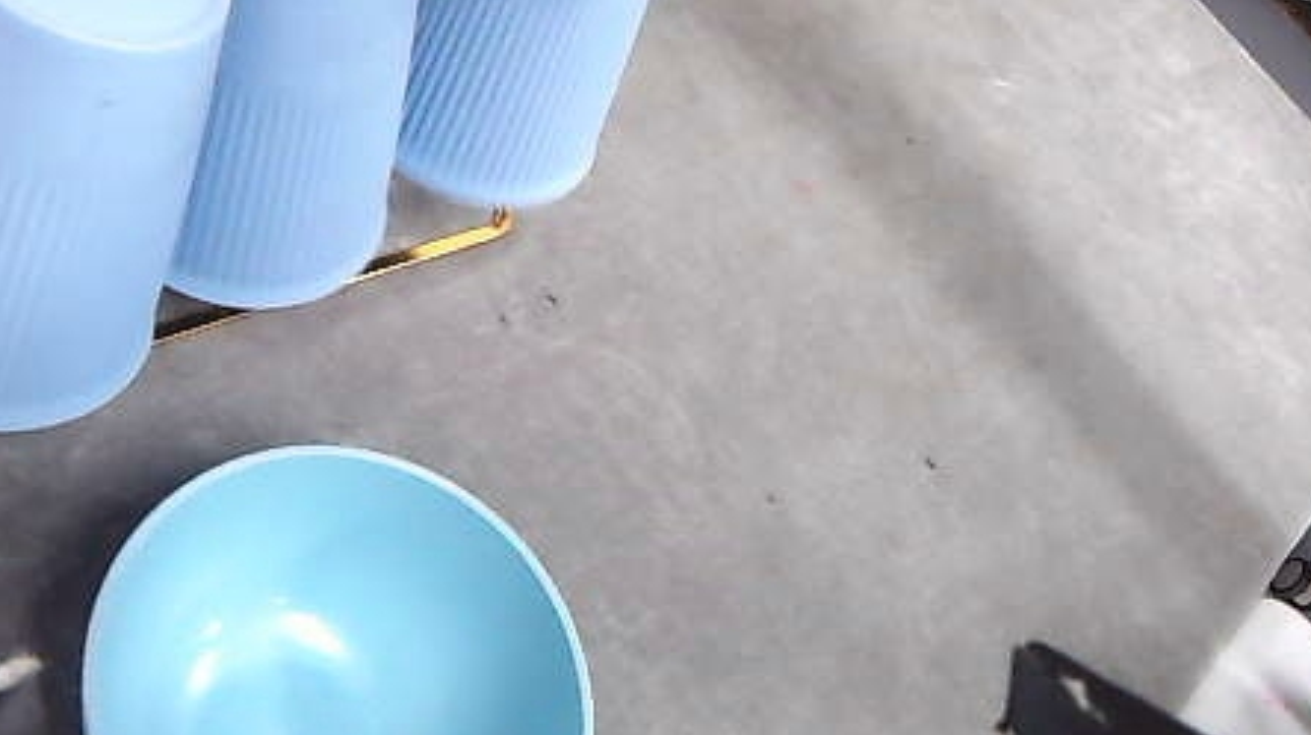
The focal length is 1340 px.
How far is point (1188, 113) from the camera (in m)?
0.787
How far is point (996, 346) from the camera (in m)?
0.580
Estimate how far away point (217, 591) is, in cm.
33.9
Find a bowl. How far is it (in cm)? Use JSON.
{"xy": [335, 701], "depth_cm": 35.0}
